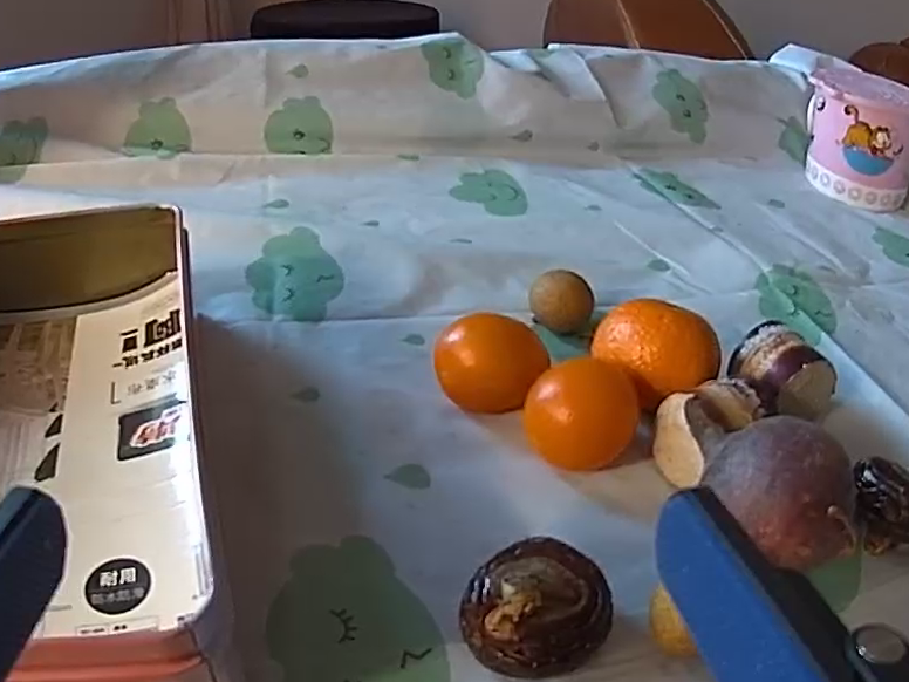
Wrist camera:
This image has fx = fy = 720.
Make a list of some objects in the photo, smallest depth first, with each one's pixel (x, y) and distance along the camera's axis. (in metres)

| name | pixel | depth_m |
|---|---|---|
| dark dried date | [538, 607] | 0.146 |
| small brown round fruit | [669, 631] | 0.146 |
| small brown round fruit | [786, 481] | 0.149 |
| orange fruit | [582, 413] | 0.202 |
| orange fruit | [665, 348] | 0.218 |
| orange fruit | [485, 362] | 0.229 |
| small brown round fruit | [561, 300] | 0.274 |

